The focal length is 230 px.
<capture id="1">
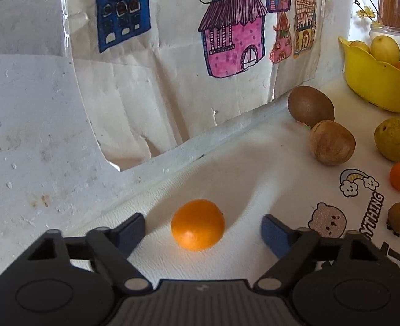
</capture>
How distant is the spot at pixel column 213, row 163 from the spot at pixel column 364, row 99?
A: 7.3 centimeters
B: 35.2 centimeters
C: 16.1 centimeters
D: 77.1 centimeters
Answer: B
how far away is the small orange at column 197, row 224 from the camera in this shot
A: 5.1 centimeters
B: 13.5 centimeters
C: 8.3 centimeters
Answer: B
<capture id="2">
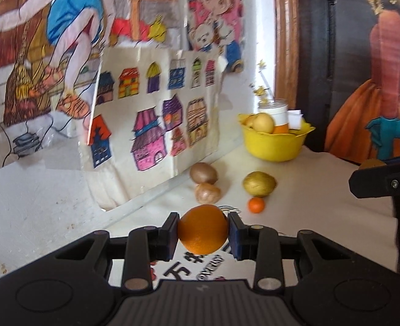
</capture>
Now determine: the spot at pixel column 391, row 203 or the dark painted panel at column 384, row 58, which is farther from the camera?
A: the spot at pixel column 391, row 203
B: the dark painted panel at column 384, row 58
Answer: B
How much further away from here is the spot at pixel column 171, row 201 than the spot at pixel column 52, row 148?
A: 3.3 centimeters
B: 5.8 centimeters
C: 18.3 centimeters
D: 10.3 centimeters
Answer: C
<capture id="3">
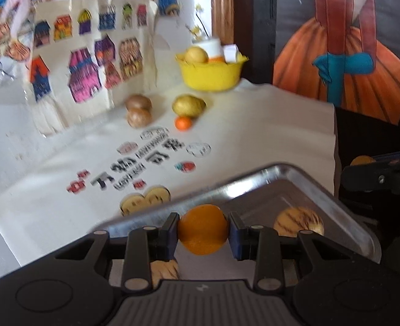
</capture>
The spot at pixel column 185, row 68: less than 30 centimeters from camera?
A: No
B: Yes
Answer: A
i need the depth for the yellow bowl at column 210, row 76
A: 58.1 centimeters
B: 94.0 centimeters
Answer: A
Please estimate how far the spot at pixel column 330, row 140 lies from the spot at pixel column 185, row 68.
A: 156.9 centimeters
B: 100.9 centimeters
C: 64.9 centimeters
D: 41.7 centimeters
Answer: D
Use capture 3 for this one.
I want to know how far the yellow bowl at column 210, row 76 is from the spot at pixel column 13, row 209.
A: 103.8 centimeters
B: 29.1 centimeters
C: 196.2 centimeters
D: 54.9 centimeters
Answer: D
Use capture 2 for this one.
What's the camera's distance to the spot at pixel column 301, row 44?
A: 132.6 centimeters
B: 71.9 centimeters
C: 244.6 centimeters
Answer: B
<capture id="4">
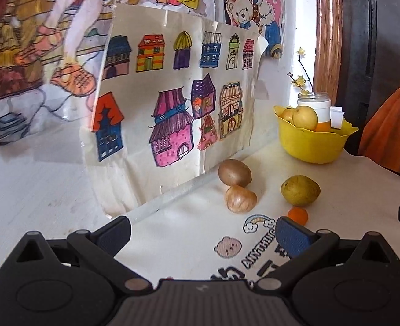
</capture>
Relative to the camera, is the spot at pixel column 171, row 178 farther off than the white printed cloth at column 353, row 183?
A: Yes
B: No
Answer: B
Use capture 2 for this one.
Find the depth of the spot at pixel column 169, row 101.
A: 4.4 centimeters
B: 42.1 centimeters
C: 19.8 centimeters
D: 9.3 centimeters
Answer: B
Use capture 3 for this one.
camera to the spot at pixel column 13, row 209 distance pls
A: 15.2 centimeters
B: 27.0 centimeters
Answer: B
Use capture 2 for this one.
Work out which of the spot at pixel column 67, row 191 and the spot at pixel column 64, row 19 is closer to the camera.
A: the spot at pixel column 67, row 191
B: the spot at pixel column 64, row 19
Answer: B
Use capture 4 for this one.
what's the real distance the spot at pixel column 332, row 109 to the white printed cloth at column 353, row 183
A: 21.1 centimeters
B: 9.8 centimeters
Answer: A
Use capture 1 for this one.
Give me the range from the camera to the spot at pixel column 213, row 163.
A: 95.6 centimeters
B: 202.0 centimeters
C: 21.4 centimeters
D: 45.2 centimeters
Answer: C
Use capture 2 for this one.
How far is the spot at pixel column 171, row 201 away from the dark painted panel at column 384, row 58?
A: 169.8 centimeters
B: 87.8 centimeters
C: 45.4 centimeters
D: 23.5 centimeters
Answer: B
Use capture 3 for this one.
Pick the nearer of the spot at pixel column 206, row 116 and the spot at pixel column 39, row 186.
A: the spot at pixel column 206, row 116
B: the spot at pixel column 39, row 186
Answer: B
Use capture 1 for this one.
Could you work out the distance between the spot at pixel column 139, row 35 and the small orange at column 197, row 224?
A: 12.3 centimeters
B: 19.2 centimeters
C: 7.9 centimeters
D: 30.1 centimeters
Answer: A
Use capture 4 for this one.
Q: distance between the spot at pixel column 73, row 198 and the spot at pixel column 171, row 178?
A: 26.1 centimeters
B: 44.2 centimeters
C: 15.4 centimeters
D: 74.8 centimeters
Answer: C
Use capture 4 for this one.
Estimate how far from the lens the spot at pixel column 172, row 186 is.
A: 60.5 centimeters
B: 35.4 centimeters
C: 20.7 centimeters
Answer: B
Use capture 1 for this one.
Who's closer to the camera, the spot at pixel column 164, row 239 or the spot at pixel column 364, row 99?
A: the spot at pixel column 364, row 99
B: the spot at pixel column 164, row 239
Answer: B
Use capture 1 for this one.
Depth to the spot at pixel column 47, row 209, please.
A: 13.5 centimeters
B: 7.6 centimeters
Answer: A
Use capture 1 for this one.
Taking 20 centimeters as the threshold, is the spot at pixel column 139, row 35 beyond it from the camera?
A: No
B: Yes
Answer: A
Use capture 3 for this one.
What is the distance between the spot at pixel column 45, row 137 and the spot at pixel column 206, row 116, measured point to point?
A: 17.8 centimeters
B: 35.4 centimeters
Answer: B
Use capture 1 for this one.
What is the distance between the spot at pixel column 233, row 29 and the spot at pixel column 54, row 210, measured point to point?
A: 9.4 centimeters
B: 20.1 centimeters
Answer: B
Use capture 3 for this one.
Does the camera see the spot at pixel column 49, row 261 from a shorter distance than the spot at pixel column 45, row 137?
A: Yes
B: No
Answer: A
